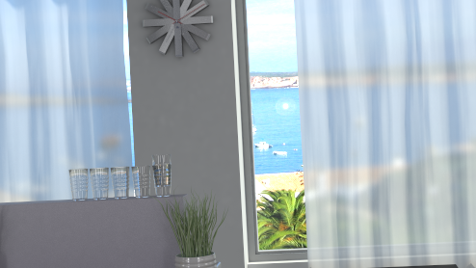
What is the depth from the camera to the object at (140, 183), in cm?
325.5
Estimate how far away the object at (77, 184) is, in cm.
326.8
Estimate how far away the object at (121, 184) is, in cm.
325.9
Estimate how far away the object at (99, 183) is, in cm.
326.3
